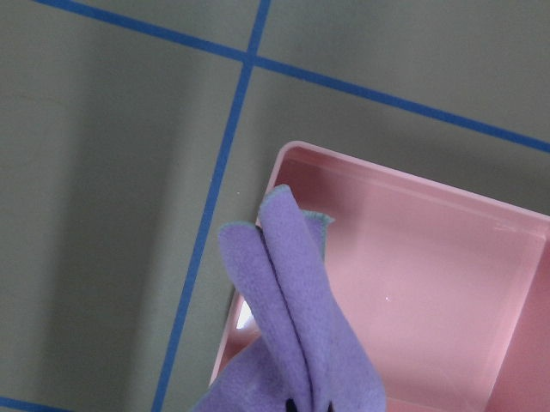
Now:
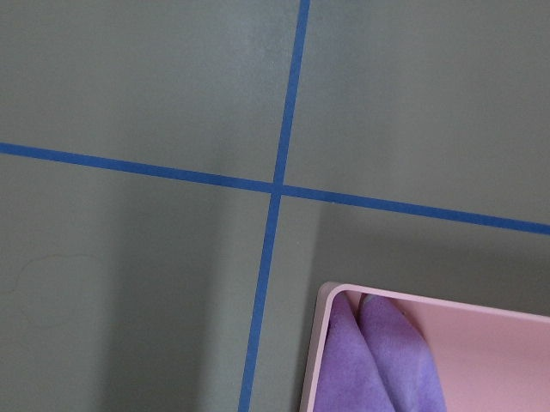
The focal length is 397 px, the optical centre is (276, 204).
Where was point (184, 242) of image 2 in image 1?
[152, 100]
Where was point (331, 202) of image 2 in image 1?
[301, 80]
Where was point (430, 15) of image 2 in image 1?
out of view
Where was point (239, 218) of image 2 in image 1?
[209, 83]
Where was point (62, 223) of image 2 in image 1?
[30, 64]
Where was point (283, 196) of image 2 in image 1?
[254, 67]
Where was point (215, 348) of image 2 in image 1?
[174, 204]
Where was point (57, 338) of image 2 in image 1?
[22, 177]
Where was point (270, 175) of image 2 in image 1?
[244, 43]
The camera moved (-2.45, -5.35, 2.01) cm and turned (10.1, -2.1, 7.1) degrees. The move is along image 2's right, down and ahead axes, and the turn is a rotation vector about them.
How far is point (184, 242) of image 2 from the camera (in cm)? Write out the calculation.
In image 1: (152, 100)
Lens distortion: small
Corrected for the turn = (152, 100) rotated by (-10.1, 2.1, -7.1) degrees = (164, 187)
Shift in y = 187 - 242 = -55 px
Pixels from centre = 187 - 204 = -17 px
Depth = (focal length · move down - pixels from centre · move ahead) / shift = (397 · (-5.35) - (-17) · 2.01) / (-55) = (-2123.95 - (-34.17)) / (-55) = -2089.78 / (-55) = 38.0 cm
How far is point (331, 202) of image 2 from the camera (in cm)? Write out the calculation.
In image 1: (301, 80)
Lens distortion: small
Corrected for the turn = (301, 80) rotated by (-10.1, 2.1, -7.1) degrees = (304, 150)
Shift in y = 150 - 202 = -52 px
Pixels from centre = 150 - 204 = -54 px
Depth = (focal length · move down - pixels from centre · move ahead) / shift = (397 · (-5.35) - (-54) · 2.01) / (-52) = (-2123.95 - (-108.54)) / (-52) = -2015.41 / (-52) = 38.8 cm
